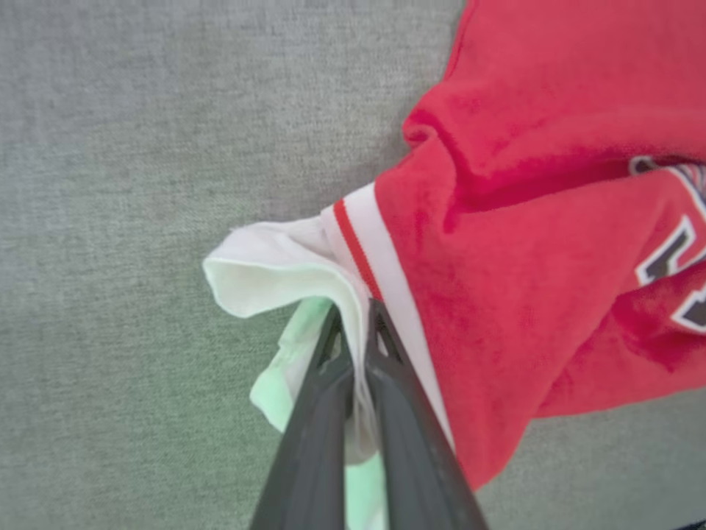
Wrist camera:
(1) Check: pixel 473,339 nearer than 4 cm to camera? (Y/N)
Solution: N
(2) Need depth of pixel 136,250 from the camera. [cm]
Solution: Roughly 11.4 cm
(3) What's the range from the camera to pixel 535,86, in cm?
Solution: Roughly 11.5 cm
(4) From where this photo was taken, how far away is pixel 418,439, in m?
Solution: Roughly 0.061 m
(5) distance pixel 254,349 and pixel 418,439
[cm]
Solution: Roughly 7.3 cm
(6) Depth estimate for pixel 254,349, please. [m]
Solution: Roughly 0.119 m
